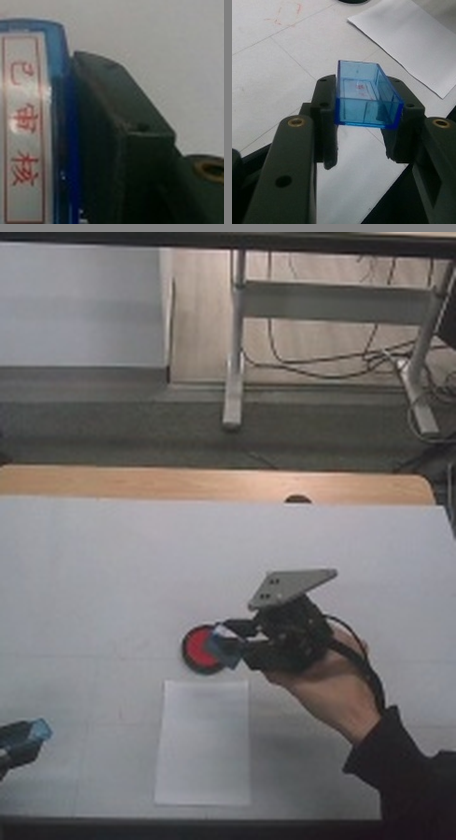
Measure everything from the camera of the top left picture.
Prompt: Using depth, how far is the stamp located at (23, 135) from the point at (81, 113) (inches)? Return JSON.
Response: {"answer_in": 0.5}

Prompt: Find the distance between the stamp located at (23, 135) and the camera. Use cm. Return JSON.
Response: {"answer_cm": 8.5}

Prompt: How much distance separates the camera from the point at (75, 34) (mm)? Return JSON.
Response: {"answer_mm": 254}

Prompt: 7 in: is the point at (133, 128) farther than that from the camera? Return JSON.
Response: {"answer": false}

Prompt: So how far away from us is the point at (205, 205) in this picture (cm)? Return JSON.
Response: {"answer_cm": 7.0}

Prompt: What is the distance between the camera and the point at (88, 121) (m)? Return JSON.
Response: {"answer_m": 0.086}

